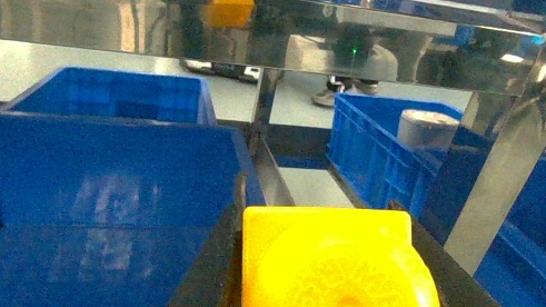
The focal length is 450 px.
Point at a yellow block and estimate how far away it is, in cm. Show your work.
Location: (340, 295)
Endpoints: (242, 292), (436, 292)
Span in pixels = 436 - 242 = 194 px
Actual span ≈ 2.8 cm
Distance from the camera = focal length × actual span / span in pixels = 450 × 2.8 / 194 = 6.5 cm
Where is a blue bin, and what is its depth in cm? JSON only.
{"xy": [56, 233], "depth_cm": 63.5}
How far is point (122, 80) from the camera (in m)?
1.029
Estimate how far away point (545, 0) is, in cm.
26.2
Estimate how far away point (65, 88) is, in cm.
99.3
